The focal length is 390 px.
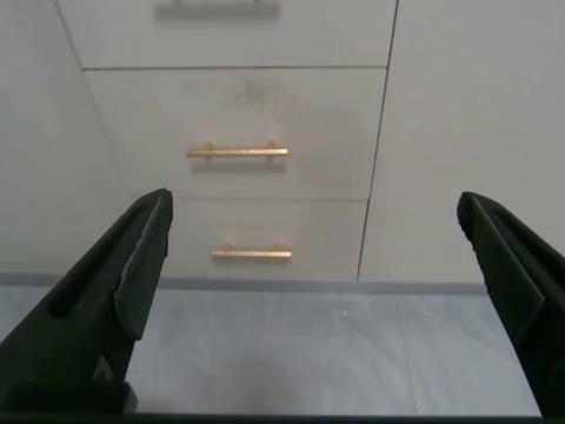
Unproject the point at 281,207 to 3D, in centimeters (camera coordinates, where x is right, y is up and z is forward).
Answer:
(-0.1, 0.7, 68.0)

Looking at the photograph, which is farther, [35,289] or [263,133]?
[35,289]

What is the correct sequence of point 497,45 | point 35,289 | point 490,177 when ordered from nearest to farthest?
point 497,45
point 490,177
point 35,289

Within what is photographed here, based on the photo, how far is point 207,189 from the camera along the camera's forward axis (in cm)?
65.2

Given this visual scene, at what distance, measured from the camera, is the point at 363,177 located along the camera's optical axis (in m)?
0.62

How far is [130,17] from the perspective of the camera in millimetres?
453

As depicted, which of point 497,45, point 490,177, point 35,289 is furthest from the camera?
point 35,289

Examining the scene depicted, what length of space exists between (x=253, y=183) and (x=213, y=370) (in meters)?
0.40

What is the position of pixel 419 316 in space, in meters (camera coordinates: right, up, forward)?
(0.296, -0.225, 0.821)

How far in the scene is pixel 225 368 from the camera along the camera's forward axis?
0.77 m

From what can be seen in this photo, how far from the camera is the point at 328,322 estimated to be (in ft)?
2.71

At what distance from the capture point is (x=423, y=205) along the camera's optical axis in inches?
26.20

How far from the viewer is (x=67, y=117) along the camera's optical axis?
55.7 centimetres

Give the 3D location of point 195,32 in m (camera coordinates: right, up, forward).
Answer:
(-0.105, 0.218, 0.464)

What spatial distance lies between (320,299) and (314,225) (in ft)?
0.76

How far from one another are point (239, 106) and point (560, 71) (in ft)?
1.39

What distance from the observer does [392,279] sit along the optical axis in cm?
83.5

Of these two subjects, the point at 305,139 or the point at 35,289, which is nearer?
the point at 305,139

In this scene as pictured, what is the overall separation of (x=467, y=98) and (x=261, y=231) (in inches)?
16.09

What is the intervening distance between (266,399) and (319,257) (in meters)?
0.29

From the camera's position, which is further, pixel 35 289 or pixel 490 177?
pixel 35 289

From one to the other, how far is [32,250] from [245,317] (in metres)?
0.47

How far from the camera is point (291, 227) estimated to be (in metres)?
0.72
